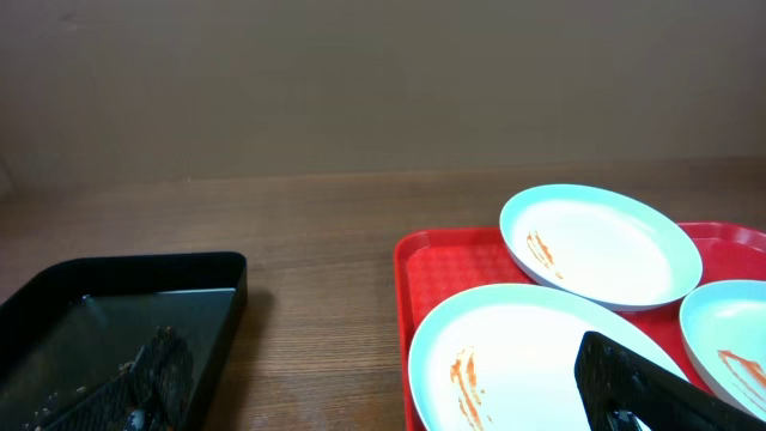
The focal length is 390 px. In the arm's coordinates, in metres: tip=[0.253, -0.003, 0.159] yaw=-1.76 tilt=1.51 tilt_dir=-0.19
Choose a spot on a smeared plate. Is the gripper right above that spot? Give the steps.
Smeared plate: at (594, 244)
Going straight down, the gripper lands: below the picture
Error right in the picture ≈ 0.227 m
Error up in the picture ≈ 0.285 m
Picture right, in the arm's axes = (cos(yaw), sin(yaw)) = (cos(-1.76), sin(-1.76)) = (-0.188, -0.982)
Picture up, in the arm's axes = (-sin(yaw), cos(yaw)) = (0.982, -0.188)
Move = error right * picture right + error up * picture up = 0.227 * (-0.188, -0.982) + 0.285 * (0.982, -0.188) = (0.237, -0.276) m
Goal = tip + move = (0.253, -0.003) + (0.237, -0.276) = (0.490, -0.279) m
Length of the move = sqrt(0.237^2 + (-0.276)^2) = 0.364 m
Lined up (within 0.02 m)? 0.364 >= 0.02, so no
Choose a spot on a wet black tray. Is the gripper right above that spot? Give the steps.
Wet black tray: at (86, 313)
Going straight down, the gripper lands: below the picture
Error right in the picture ≈ -0.274 m
Error up in the picture ≈ 0.196 m
Picture right, in the arm's axes = (cos(yaw), sin(yaw)) = (cos(-1.76), sin(-1.76)) = (-0.188, -0.982)
Picture up, in the arm's axes = (-sin(yaw), cos(yaw)) = (0.982, -0.188)
Move = error right * picture right + error up * picture up = -0.274 * (-0.188, -0.982) + 0.196 * (0.982, -0.188) = (0.244, 0.232) m
Goal = tip + move = (0.253, -0.003) + (0.244, 0.232) = (0.497, 0.229) m
Length of the move = sqrt(0.244^2 + 0.232^2) = 0.337 m
Lined up (within 0.02 m)? 0.337 >= 0.02, so no
